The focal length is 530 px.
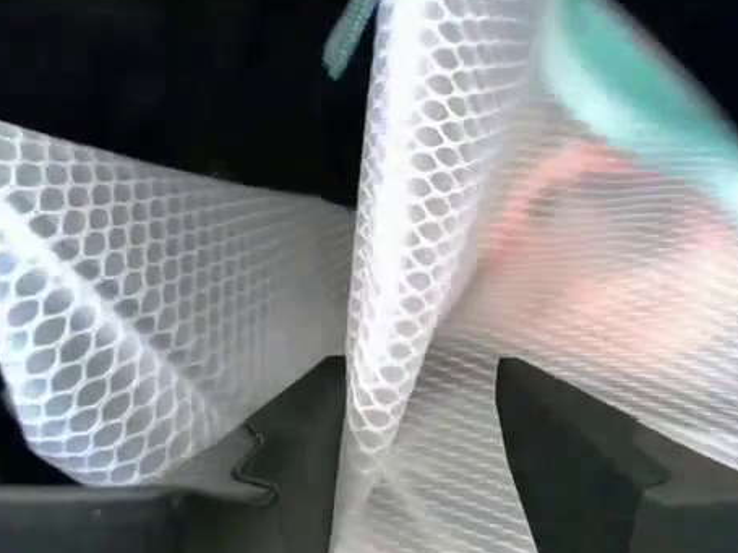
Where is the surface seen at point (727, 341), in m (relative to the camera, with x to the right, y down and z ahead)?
(0.088, 0.016, 0.126)

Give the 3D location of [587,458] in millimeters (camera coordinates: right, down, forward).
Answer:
(29, 24, 69)

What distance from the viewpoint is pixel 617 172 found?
13.9 centimetres

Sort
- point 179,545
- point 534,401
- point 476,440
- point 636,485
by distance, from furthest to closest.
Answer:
point 476,440 → point 534,401 → point 636,485 → point 179,545

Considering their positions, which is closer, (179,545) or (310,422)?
(179,545)

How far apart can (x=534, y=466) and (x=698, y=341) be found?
70mm

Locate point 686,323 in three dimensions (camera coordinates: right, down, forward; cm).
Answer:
(7.9, 1.2, 12.9)

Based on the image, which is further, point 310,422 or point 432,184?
point 432,184

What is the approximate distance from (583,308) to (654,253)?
0.023 metres

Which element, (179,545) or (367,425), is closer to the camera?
(179,545)

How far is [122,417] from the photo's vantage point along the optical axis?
0.309 feet

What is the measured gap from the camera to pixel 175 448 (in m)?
0.100

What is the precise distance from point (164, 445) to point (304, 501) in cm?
4.6

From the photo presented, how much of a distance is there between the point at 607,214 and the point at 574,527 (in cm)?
9.1

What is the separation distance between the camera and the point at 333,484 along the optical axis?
0.084 m

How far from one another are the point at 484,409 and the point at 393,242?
5.5 centimetres

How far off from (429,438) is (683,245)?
0.268 ft

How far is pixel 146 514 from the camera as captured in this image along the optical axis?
1.34 inches

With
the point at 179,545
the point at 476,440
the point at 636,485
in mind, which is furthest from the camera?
the point at 476,440

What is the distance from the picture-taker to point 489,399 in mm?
126

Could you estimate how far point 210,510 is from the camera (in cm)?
3.7

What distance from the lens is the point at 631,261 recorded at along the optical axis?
0.136 meters

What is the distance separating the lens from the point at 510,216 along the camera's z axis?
0.142 m
